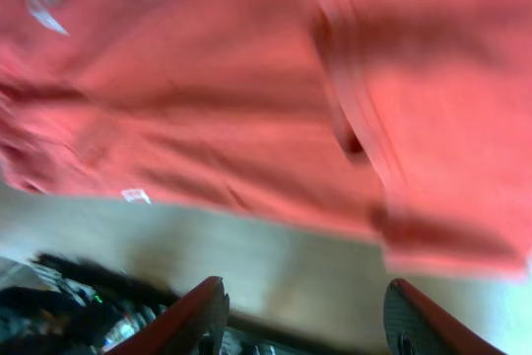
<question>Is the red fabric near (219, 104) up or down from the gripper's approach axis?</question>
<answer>up</answer>
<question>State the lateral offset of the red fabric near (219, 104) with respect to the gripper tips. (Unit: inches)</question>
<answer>2.5 inches left</answer>
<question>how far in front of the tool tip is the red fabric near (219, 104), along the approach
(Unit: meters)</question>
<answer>0.167 meters</answer>
